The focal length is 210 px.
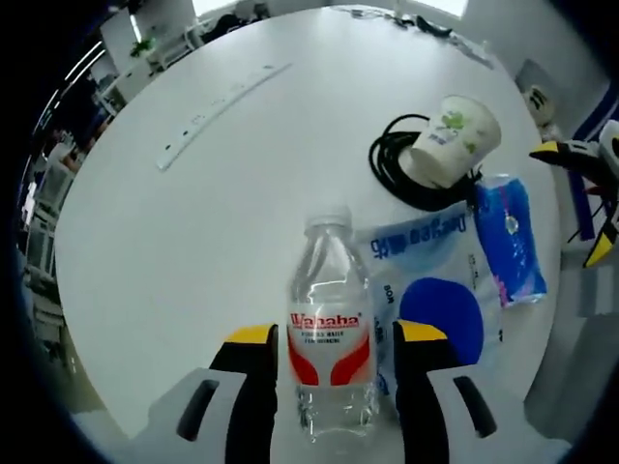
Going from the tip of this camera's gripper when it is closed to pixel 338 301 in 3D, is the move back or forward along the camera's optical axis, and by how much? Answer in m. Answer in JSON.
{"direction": "back", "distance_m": 0.023}

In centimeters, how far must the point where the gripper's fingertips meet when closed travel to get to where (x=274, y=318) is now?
5.0

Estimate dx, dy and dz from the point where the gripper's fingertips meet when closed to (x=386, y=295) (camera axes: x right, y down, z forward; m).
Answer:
(0.045, -0.007, 0.022)

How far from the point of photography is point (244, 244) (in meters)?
0.167

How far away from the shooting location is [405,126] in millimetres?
216

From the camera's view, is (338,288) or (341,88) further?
(341,88)

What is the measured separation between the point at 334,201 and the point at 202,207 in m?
0.133

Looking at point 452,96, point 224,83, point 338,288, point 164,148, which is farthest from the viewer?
point 224,83

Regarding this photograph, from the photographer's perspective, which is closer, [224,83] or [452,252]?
[452,252]

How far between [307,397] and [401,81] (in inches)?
16.28

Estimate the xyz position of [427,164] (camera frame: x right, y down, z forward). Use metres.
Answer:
(0.088, -0.065, 0.160)

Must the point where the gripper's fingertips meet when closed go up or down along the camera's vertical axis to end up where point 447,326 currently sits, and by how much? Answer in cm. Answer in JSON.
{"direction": "down", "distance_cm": 2.1}

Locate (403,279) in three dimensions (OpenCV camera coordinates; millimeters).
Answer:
(57, 32, 148)

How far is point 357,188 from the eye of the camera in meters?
0.185

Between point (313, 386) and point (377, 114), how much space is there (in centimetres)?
27.8

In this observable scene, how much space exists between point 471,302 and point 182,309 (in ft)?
0.854

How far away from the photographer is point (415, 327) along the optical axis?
0.092 metres

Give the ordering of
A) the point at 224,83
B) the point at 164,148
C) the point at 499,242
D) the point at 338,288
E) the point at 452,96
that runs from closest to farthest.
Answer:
the point at 338,288, the point at 452,96, the point at 499,242, the point at 164,148, the point at 224,83

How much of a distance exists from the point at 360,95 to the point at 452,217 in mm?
211

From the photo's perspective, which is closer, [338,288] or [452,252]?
[338,288]

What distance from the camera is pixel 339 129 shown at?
0.689ft

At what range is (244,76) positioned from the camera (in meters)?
0.262

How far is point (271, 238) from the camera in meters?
0.169

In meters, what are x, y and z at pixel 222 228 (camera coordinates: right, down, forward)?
(-0.099, -0.008, 0.171)

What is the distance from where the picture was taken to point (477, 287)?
5.71 inches

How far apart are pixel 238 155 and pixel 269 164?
44 mm

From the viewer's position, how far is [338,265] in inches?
4.51
